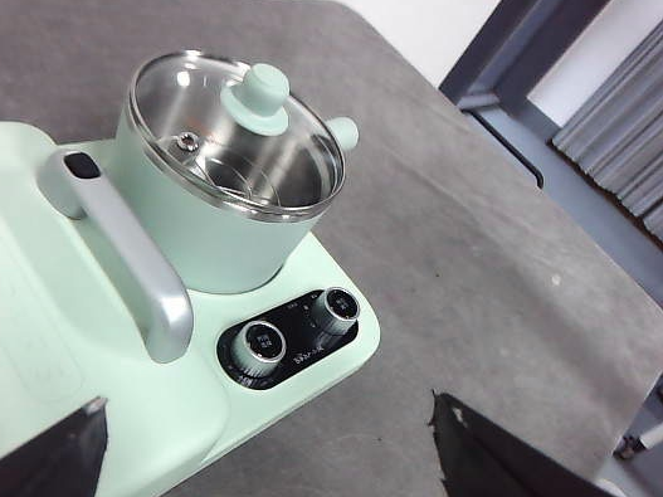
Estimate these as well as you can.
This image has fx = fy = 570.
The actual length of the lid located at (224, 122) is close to 14.9 centimetres.
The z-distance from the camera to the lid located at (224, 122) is 37.2 centimetres.
